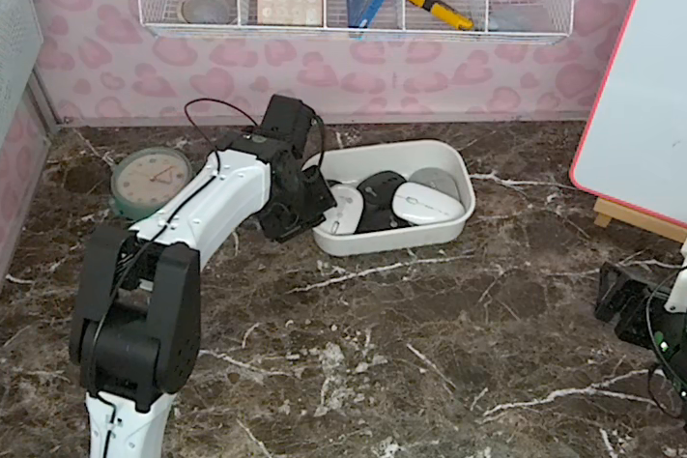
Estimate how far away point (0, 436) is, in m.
0.898
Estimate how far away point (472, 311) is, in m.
0.999
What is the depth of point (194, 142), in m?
1.214
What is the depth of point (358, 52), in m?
1.179
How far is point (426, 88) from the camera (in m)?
1.233
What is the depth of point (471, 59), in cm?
118.1
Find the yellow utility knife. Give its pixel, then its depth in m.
(437, 9), 0.991 m
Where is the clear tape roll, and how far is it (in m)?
(201, 7), 0.996 m
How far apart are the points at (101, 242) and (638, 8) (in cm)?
73.5
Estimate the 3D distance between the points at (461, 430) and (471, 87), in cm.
57.4
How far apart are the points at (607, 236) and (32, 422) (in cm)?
83.0
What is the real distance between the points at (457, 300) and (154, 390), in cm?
52.3
